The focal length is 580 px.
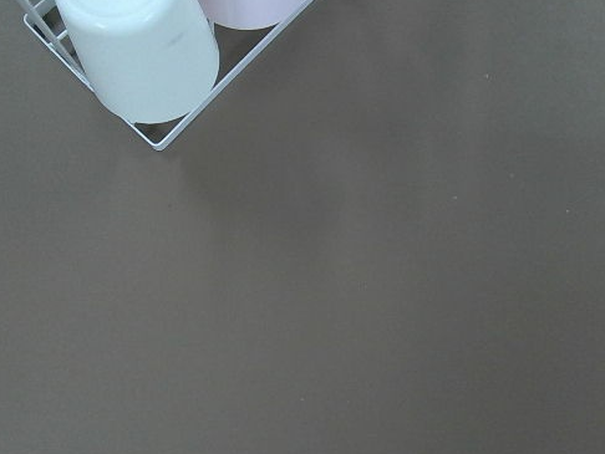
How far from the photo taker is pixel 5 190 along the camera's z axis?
393 mm

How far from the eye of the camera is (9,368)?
38.2 centimetres

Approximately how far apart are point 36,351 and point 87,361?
0.034 metres

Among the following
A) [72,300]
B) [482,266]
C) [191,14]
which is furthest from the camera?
[482,266]

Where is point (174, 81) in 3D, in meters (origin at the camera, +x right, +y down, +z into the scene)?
(-0.068, -0.077, 0.304)

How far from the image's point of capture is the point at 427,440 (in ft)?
1.314

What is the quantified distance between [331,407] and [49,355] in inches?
7.60

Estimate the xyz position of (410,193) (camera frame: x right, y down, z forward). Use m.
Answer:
(0.077, -0.024, 0.417)

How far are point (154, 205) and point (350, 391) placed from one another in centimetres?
18.6

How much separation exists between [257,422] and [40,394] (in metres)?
0.145

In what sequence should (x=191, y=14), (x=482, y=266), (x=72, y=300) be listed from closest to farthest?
(x=191, y=14) < (x=72, y=300) < (x=482, y=266)

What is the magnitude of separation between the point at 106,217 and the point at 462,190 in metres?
0.252

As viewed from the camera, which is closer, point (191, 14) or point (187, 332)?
point (191, 14)

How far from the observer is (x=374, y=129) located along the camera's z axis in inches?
16.50

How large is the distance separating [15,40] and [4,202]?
116mm

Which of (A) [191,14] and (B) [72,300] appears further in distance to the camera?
(B) [72,300]

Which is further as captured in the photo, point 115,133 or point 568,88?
point 568,88

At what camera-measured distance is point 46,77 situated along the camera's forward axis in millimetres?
402

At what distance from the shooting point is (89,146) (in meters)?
0.400

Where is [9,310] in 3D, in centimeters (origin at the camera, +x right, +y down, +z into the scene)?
(-19.7, 5.6, 38.5)

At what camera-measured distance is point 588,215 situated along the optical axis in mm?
426

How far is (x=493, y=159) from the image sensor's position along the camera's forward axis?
424 millimetres

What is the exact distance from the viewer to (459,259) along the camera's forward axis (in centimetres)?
41.5
